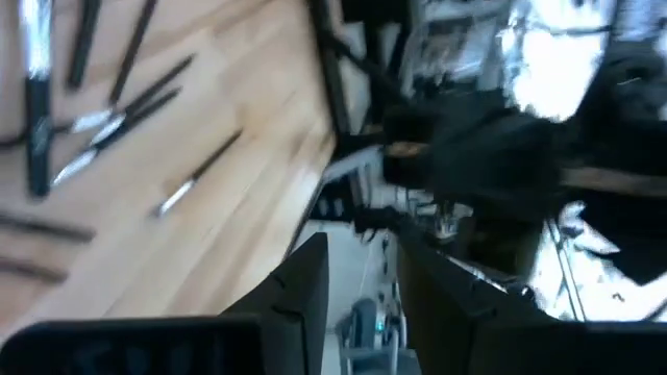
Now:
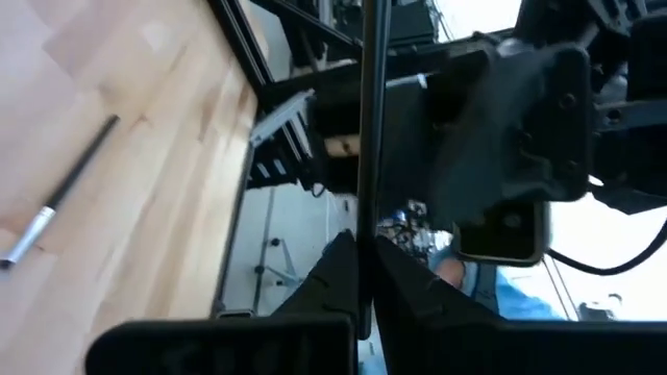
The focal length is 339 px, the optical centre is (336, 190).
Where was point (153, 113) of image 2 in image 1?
[263, 135]
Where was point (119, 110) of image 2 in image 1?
[244, 127]
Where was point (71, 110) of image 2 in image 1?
[217, 120]
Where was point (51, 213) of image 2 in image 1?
[188, 187]
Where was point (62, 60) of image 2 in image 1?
[222, 85]
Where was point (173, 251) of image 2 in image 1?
[248, 246]
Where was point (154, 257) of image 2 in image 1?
[235, 245]
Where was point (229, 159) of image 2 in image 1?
[303, 187]
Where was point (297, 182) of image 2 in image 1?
[351, 223]
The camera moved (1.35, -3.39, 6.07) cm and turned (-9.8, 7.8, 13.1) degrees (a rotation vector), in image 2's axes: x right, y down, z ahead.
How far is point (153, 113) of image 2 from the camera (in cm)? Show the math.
In image 1: (263, 135)
Lens distortion: small
Corrected for the turn = (263, 135) rotated by (9.8, -7.8, -13.1) degrees = (191, 95)
Disparity in x = 191 - 153 = 38 px
Pixels from centre = 191 - 336 = -145 px
Depth = (focal length × move right - pixels from centre × move ahead) / disparity = (339 × 1.35 - (-145) × 6.07) / 38 = (457.65 - (-880.15)) / 38 = 1337.8 / 38 = 35.2 cm
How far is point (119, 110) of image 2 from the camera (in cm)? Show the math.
In image 1: (244, 127)
Lens distortion: small
Corrected for the turn = (244, 127) rotated by (9.8, -7.8, -13.1) degrees = (167, 91)
Disparity in x = 167 - 119 = 48 px
Pixels from centre = 167 - 336 = -169 px
Depth = (focal length × move right - pixels from centre × move ahead) / disparity = (339 × 1.35 - (-169) × 6.07) / 48 = (457.65 - (-1025.83)) / 48 = 1483.48 / 48 = 30.9 cm
